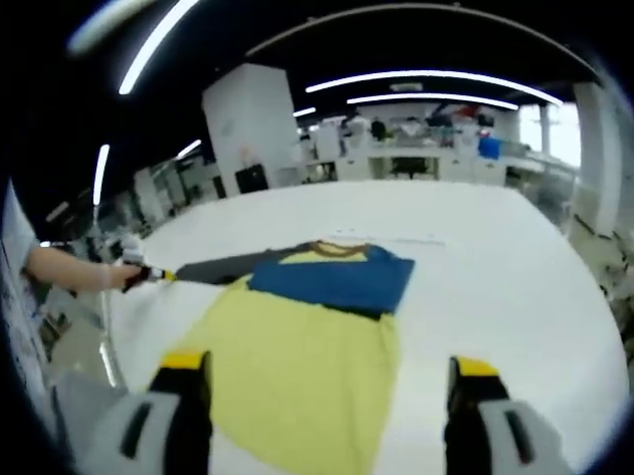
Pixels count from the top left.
Range to the garment at (296,370)?
=> 23.1 cm
Range to the brown collar at (337,249)?
=> 47.2 cm
Range to the spot at pixel (366,352)?
=> 23.3 cm
Range to the spot at pixel (260,251)?
=> 55.6 cm
Range to the spot at pixel (400,363)?
=> 20.9 cm
Range to the spot at pixel (177,268)?
=> 59.9 cm
